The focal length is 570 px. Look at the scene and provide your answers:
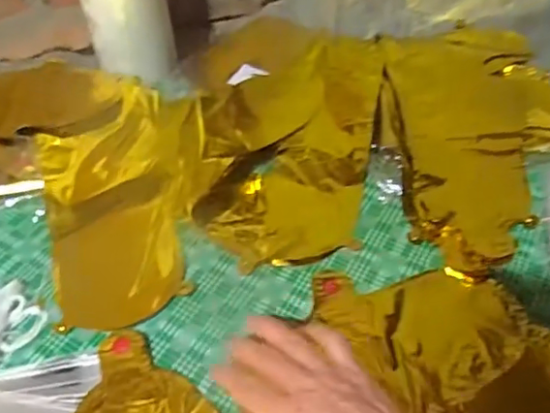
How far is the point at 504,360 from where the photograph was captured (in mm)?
465

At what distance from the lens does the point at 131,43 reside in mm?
724

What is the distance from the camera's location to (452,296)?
0.509 metres

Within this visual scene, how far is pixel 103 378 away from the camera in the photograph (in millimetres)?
460

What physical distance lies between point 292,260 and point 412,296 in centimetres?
11.5

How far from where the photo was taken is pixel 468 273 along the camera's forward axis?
1.736 ft

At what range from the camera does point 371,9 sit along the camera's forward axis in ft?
2.551

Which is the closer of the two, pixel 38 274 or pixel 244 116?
pixel 38 274

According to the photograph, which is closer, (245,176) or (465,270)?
(465,270)

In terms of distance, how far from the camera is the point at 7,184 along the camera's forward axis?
0.606 metres

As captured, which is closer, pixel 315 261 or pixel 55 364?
pixel 55 364

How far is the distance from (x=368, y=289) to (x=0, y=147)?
1.433 feet

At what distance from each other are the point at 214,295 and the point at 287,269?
7.2 cm

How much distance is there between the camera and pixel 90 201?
59.2cm

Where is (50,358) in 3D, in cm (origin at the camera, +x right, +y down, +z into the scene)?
(-18.9, 12.8, 48.4)

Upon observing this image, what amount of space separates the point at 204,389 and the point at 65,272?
18.5cm

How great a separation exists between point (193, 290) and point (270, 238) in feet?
0.301

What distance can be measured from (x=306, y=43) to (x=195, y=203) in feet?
1.010

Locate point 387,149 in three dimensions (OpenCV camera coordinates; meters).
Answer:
(0.125, -0.063, 0.633)

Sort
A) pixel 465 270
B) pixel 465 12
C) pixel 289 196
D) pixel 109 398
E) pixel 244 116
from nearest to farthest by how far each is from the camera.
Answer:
pixel 109 398, pixel 465 270, pixel 289 196, pixel 244 116, pixel 465 12

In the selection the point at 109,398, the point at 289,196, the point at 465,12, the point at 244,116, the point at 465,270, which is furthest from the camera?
the point at 465,12

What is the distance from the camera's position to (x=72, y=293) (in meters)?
0.528

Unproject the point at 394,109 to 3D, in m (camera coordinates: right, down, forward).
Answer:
(0.139, -0.113, 0.667)
